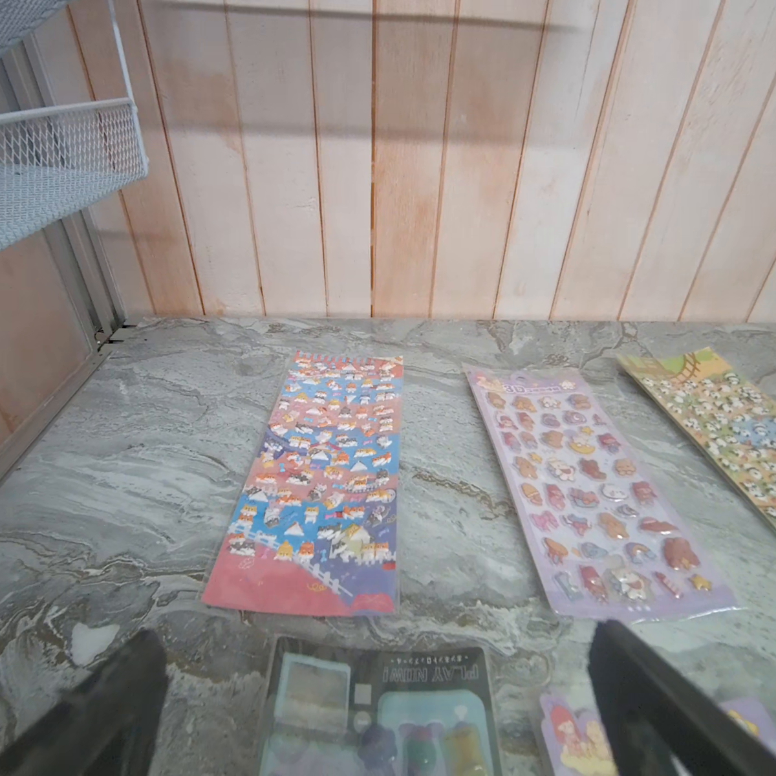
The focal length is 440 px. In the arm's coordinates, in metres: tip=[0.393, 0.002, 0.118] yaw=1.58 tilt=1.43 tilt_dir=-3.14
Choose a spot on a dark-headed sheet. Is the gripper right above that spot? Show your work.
Dark-headed sheet: pixel (377, 712)
Where the gripper would land: below the image
Offset right in the image ≈ 0.000 m
Offset up in the image ≈ 0.027 m
Image right, in the arm's axes = (cos(yaw), sin(yaw)) = (cos(1.58), sin(1.58)) = (-0.009, 1.000)
Image up, in the arm's axes = (-sin(yaw), cos(yaw)) = (-1.000, -0.009)
Move = offset right × image right + offset up × image up = 0.000 × (-0.009, 1.000) + 0.027 × (-1.000, -0.009) = (-0.027, 0.000) m
Goal = tip + move = (0.393, 0.002) + (-0.027, 0.000) = (0.366, 0.002) m
Length of the move = √((-0.027)² + 0.000²) = 0.027 m
Lined up (within 0.02 m)? 0.027 ≥ 0.02, so no
